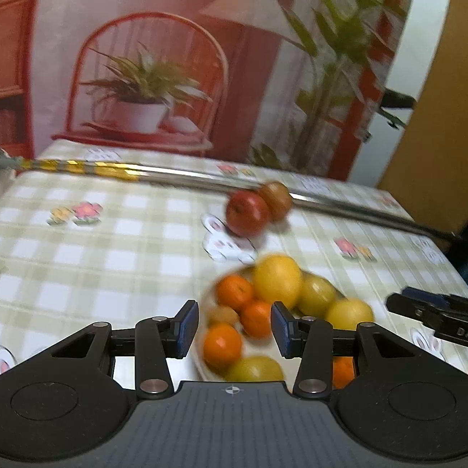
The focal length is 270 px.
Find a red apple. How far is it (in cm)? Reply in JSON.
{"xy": [247, 208], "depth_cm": 34.6}
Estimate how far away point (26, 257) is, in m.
0.253
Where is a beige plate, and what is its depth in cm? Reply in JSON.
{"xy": [252, 346], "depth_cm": 24.8}
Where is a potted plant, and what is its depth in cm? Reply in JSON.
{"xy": [144, 86], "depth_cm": 57.7}
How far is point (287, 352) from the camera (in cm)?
10.1
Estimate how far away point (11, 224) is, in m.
0.279
